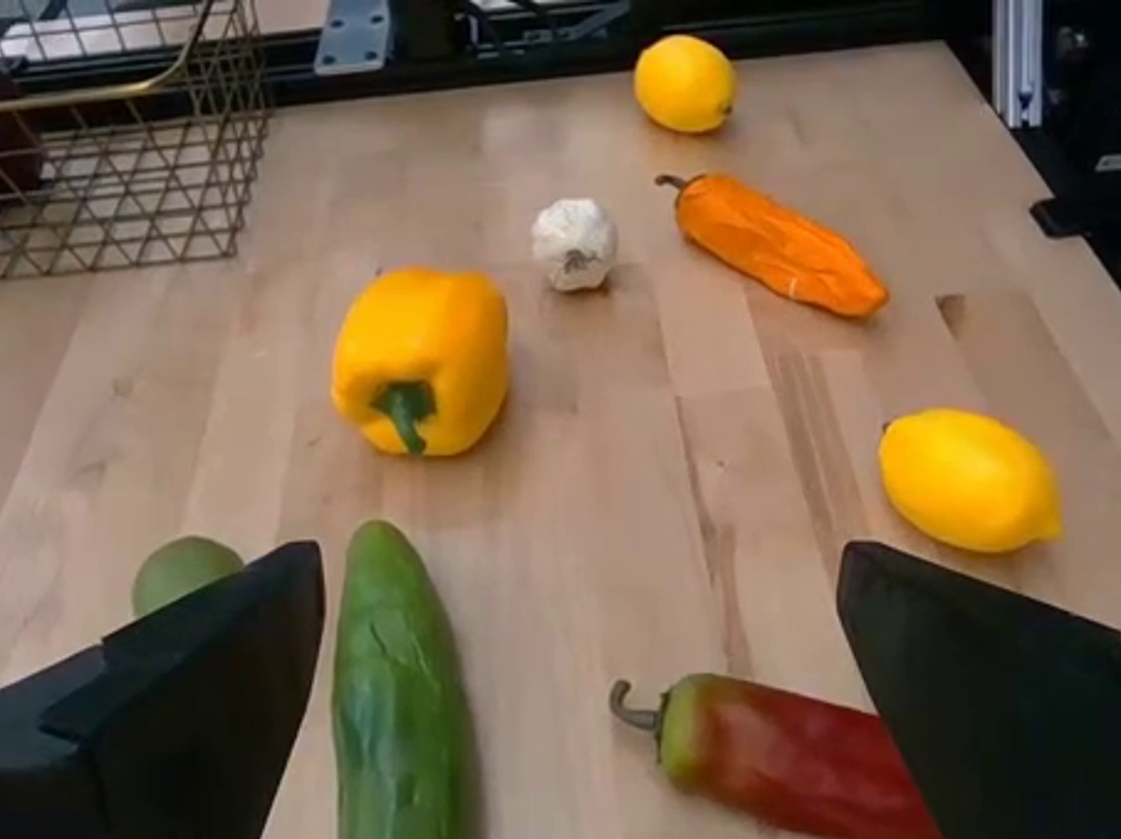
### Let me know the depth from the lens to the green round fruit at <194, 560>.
30.9 cm.

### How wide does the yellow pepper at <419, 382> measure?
7.6 cm.

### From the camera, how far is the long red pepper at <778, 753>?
25.5 cm.

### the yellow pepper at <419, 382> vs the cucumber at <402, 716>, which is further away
The yellow pepper.

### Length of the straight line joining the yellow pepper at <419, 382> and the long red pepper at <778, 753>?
19.4 cm.

